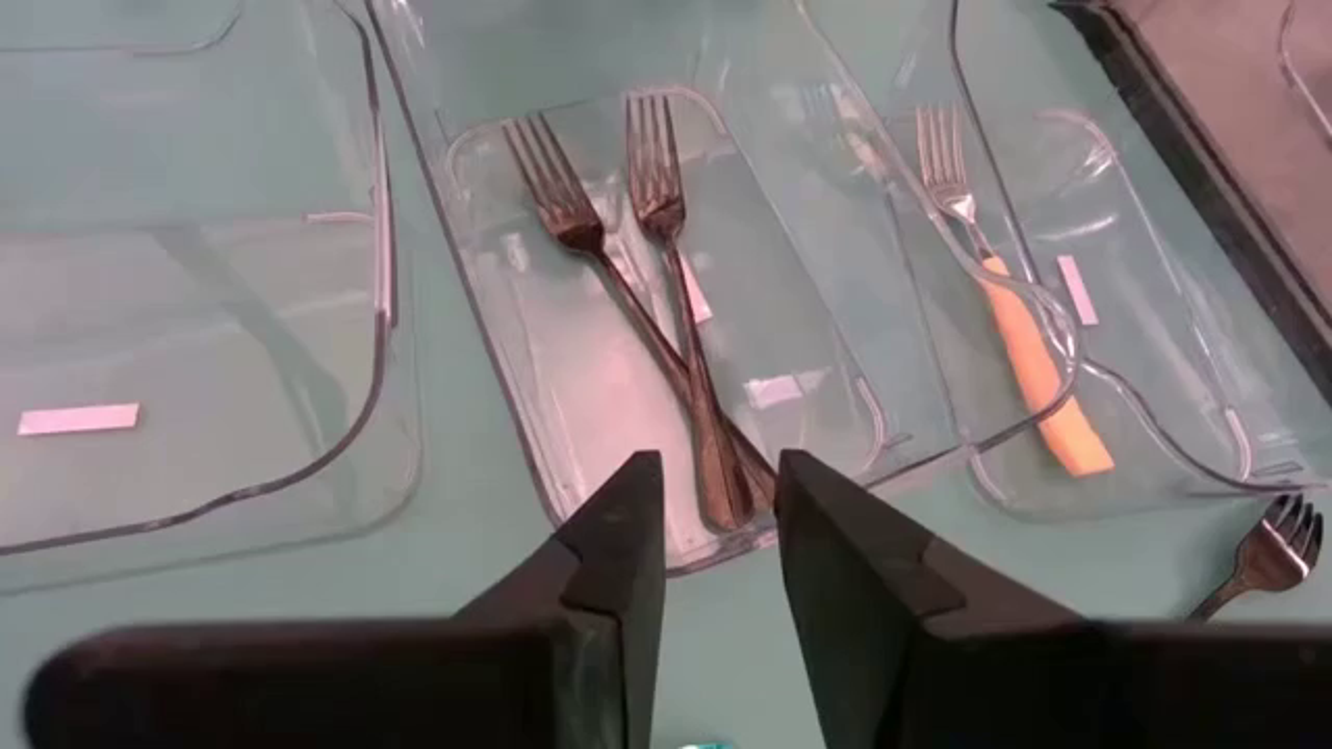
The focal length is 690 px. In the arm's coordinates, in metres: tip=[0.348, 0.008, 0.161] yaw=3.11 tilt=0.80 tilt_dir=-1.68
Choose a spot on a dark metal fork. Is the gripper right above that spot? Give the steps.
Dark metal fork: pixel (650, 125)
Where the gripper would land: (659, 605)
Offset right in the picture: about -0.007 m
Offset up in the picture: about 0.229 m
Picture right, in the arm's axes = (cos(yaw), sin(yaw)) = (cos(3.11), sin(3.11)) = (-1.000, 0.032)
Picture up, in the arm's axes = (-sin(yaw), cos(yaw)) = (-0.032, -1.000)
Move = offset right * picture right + offset up * picture up = -0.007 * (-1.000, 0.032) + 0.229 * (-0.032, -1.000) = (0.000, -0.229) m
Goal = tip + move = (0.348, 0.008) + (0.000, -0.229) = (0.348, -0.221) m
Distance to move = sqrt(0.000^2 + (-0.229)^2) = 0.229 m
Lined up (within 0.02 m)? 0.229 >= 0.02, so no
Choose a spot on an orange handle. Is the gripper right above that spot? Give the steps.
Orange handle: pixel (1074, 444)
Where the gripper would land: (659, 605)
Offset right in the picture: about 0.182 m
Offset up in the picture: about 0.069 m
Picture right, in the arm's axes = (cos(yaw), sin(yaw)) = (cos(3.11), sin(3.11)) = (-1.000, 0.032)
Picture up, in the arm's axes = (-sin(yaw), cos(yaw)) = (-0.032, -1.000)
Move = offset right * picture right + offset up * picture up = 0.182 * (-1.000, 0.032) + 0.069 * (-0.032, -1.000) = (-0.184, -0.063) m
Goal = tip + move = (0.348, 0.008) + (-0.184, -0.063) = (0.164, -0.055) m
Distance to move = sqrt((-0.184)^2 + (-0.063)^2) = 0.194 m
Lined up (within 0.02 m)? 0.194 >= 0.02, so no
